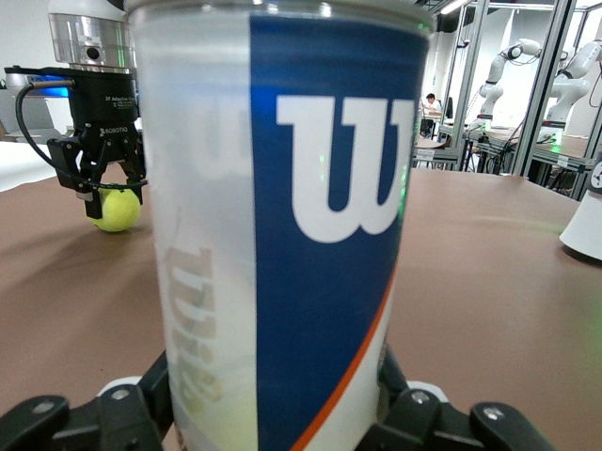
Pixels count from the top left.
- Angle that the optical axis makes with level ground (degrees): 20
